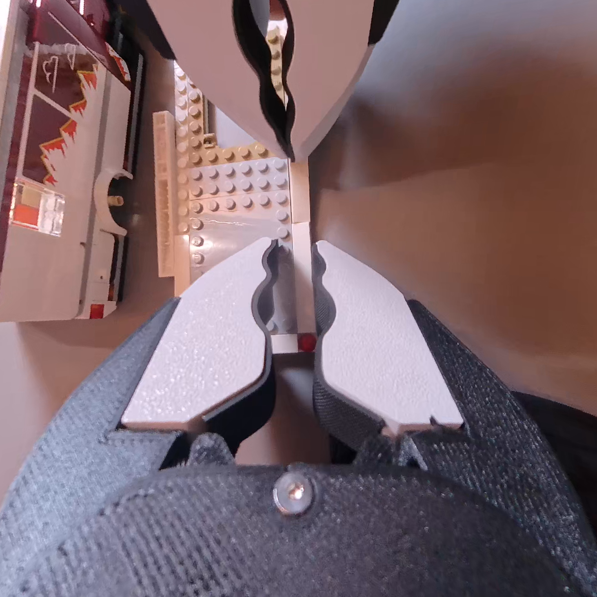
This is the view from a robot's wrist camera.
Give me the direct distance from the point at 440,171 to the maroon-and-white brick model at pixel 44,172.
Around 16 cm.
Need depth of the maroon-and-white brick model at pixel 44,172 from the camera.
Around 11 cm.
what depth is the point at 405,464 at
Around 7 cm.
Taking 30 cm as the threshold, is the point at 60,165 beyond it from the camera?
No.
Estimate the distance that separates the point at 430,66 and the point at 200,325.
Around 15 cm.
